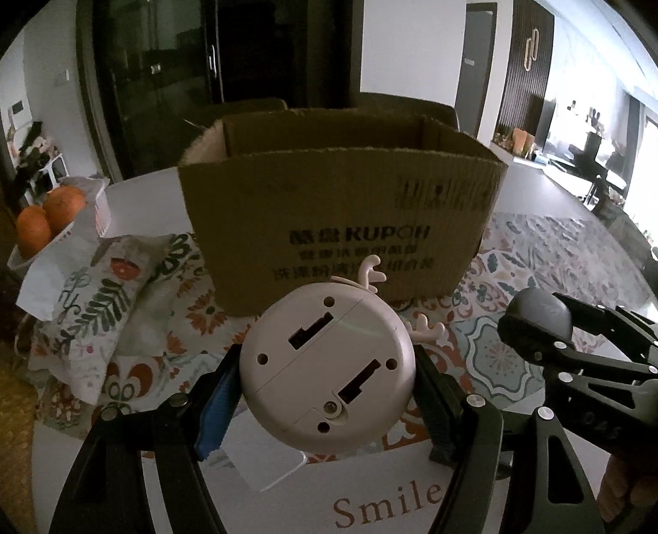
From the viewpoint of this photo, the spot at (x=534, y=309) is 122 mm away.
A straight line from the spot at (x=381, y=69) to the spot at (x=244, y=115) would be 1258 mm long.
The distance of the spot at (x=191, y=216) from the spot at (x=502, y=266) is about 352 mm.
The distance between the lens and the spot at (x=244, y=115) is 227 mm.
